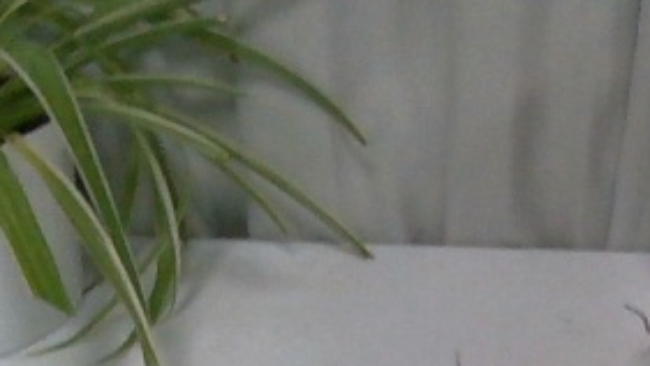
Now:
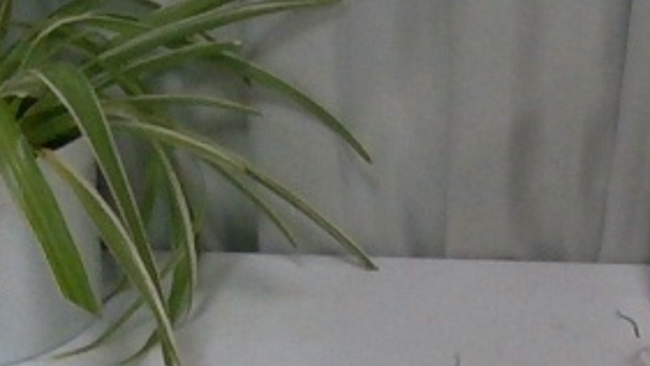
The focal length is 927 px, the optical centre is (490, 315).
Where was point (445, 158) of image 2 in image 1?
[444, 141]
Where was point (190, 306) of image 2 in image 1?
[175, 299]
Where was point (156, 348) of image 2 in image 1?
[135, 346]
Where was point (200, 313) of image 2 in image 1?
[185, 306]
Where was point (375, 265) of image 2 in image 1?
[371, 253]
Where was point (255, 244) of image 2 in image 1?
[245, 230]
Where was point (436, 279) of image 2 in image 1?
[434, 268]
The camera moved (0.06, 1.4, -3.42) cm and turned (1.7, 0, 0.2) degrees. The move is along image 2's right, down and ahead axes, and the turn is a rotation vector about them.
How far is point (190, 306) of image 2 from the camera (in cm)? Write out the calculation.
In image 1: (175, 299)
Lens distortion: small
Without the rotation = (175, 299) rotated by (-1.7, 0, -0.2) degrees = (175, 328)
Disparity in y = 328 - 306 = 22 px
Pixels from centre = 328 - 315 = 13 px
Depth = (focal length * move down - pixels from centre * move ahead) / disparity = (927 * 1.4 - 13 * (-3.42)) / 22 = (1297.8 - (-44.46)) / 22 = 1342.26 / 22 = 61.0 cm
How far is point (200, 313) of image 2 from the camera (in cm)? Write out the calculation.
In image 1: (185, 306)
Lens distortion: small
Without the rotation = (185, 306) rotated by (-1.7, 0, -0.2) degrees = (185, 335)
Disparity in y = 335 - 313 = 22 px
Pixels from centre = 335 - 315 = 20 px
Depth = (focal length * move down - pixels from centre * move ahead) / disparity = (927 * 1.4 - 20 * (-3.42)) / 22 = (1297.8 - (-68.4)) / 22 = 1366.2 / 22 = 62.1 cm
